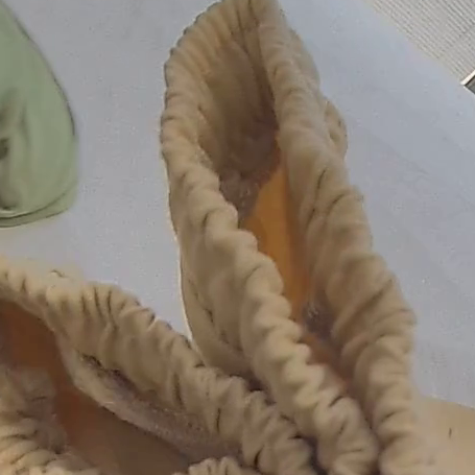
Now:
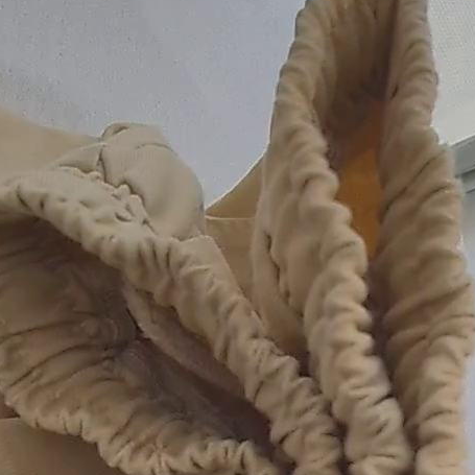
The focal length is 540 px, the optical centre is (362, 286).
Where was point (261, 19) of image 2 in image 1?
out of view
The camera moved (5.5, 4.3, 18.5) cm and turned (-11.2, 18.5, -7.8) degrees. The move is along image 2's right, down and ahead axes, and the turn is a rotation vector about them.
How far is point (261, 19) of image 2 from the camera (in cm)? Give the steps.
Same point in image 1: out of view, so can't triangulate
Depth by eye ~ 48.6 cm
